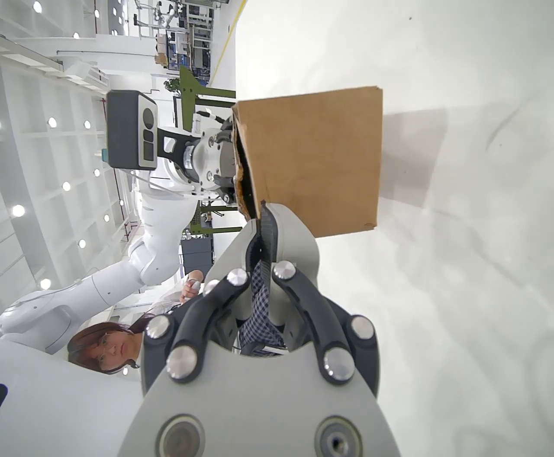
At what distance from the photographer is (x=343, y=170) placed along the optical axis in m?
0.128

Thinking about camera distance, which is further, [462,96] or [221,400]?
[462,96]

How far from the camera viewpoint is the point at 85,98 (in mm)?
4957

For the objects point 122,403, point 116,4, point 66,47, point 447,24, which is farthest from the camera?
point 116,4

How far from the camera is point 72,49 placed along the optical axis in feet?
11.839

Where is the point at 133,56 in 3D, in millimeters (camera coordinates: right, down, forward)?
(-2901, -3408, 4080)

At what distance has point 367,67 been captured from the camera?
0.166 metres

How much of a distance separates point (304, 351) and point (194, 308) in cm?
3.9

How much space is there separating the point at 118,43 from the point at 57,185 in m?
3.203

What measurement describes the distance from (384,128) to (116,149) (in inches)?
8.82

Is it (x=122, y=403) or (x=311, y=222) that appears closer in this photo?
(x=311, y=222)

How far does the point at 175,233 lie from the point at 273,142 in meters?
0.372

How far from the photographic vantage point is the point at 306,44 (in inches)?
9.83

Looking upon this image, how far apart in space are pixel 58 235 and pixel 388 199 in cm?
600.4

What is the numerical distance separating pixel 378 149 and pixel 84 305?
0.614 metres

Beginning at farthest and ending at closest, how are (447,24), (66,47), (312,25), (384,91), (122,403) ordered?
(66,47), (122,403), (312,25), (384,91), (447,24)

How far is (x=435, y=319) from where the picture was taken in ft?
0.438

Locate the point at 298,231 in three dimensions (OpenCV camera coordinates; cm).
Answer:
(1.3, 0.6, 9.9)

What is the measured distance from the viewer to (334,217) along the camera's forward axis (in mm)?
139

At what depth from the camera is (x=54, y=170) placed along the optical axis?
4.025 m

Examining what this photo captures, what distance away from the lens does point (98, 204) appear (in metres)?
5.372

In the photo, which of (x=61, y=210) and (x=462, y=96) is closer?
(x=462, y=96)

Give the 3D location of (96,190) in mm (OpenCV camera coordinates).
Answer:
(-4652, -744, 5276)
